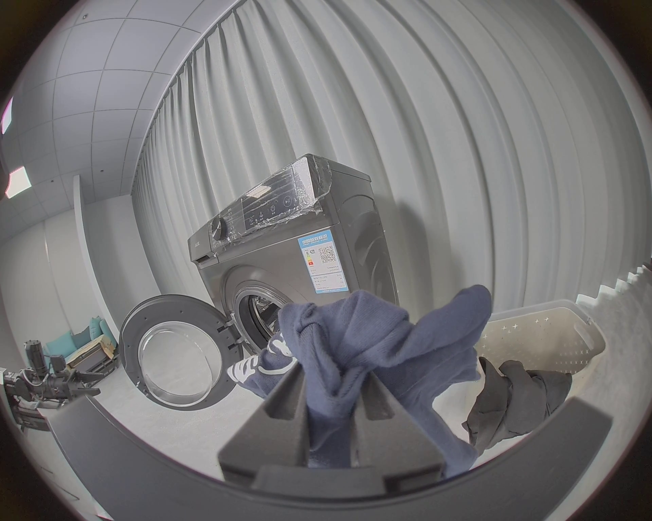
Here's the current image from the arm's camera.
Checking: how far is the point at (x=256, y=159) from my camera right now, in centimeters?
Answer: Depth: 91.5 cm.
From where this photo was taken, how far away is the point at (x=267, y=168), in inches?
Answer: Somewhere near 36.9 in.
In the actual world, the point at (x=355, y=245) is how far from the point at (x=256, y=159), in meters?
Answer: Roughly 0.929 m in a straight line.
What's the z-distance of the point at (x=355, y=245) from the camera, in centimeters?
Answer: About 34.0 cm.
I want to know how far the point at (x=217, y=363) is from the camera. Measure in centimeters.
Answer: Close to 51.2 cm.
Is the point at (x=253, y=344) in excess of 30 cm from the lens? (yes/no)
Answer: yes
